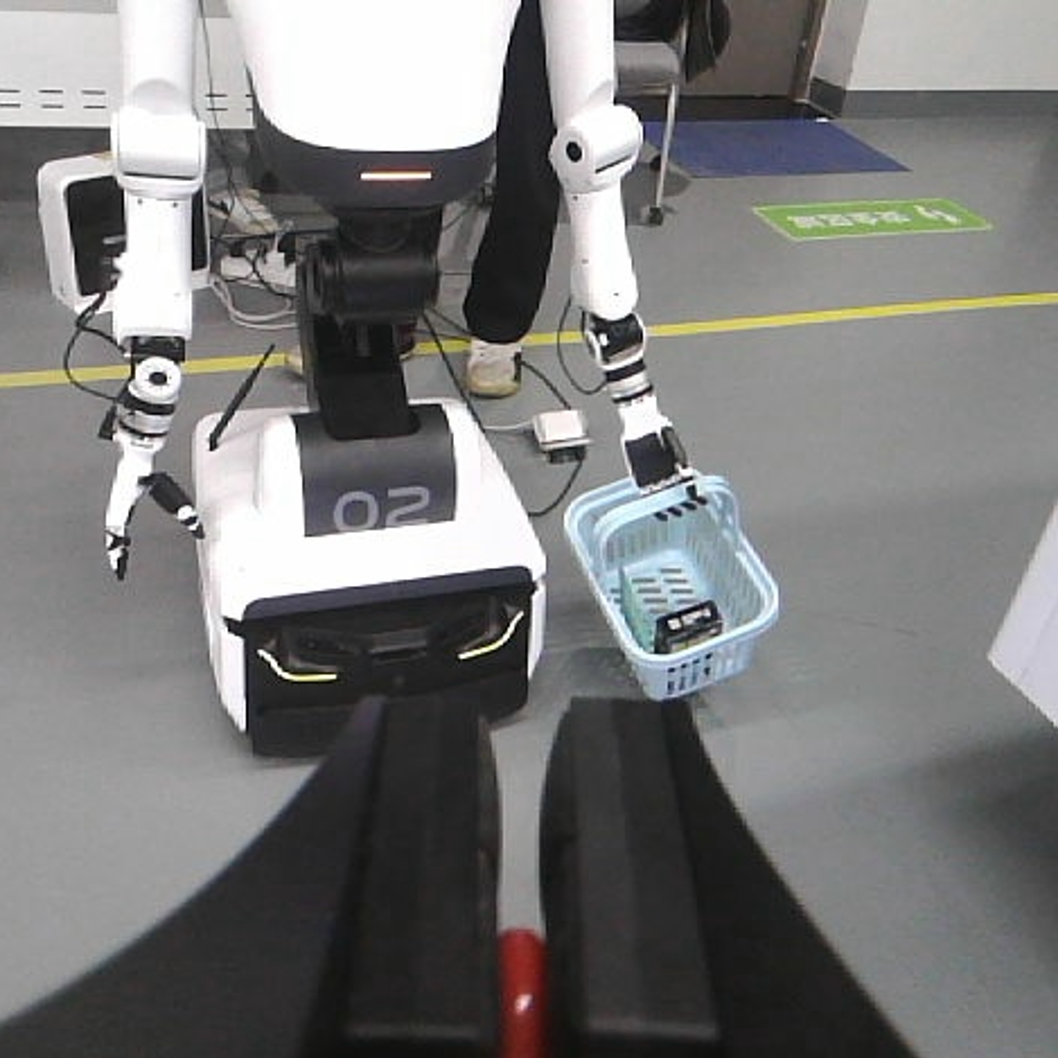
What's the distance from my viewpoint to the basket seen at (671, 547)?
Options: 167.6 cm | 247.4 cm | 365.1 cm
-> 167.6 cm
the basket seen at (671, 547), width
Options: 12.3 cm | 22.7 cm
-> 22.7 cm
